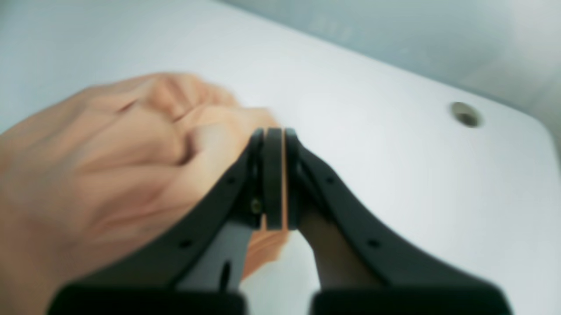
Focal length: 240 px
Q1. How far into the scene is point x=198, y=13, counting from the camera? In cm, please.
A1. 48.7 centimeters, roughly.

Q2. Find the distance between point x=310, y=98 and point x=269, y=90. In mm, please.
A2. Approximately 77 millimeters.

